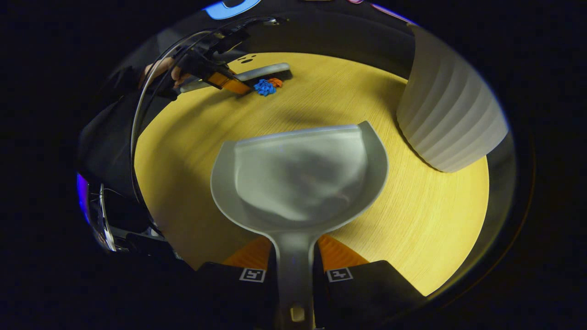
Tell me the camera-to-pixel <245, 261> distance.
8.1 cm
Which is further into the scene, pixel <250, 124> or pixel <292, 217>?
pixel <250, 124>
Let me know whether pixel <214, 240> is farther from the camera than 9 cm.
yes
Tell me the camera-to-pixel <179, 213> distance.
18.8 cm
